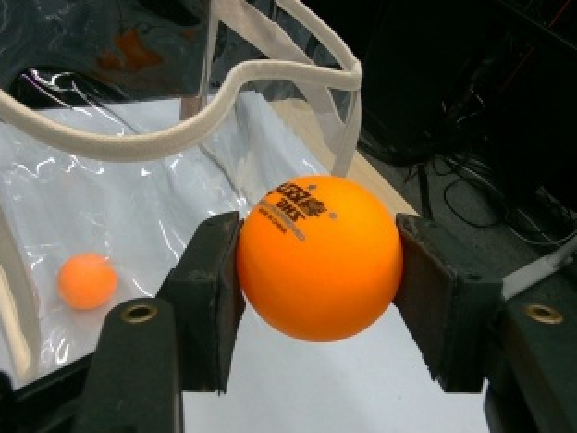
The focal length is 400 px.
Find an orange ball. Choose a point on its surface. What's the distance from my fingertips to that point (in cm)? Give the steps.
Where the fingertips would meet: pixel (316, 244), depth ≈ 11.2 cm
Orange ball: pixel (87, 280), depth ≈ 27.8 cm
Ahead = object depth − fingertip depth = 27.8 − 11.2 = 16.6 cm
Right of the fingertips ≈ -14.5 cm
Down from the fingertips ≈ 3.4 cm
Total distance = √(ahead² + right² + down²) = √(16.6² + (-14.5)² + 3.4²) = 22.3 cm
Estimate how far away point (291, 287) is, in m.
0.07
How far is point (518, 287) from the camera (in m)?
1.35
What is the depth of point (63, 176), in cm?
36.8
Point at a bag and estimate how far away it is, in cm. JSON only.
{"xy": [100, 147], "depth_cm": 12.7}
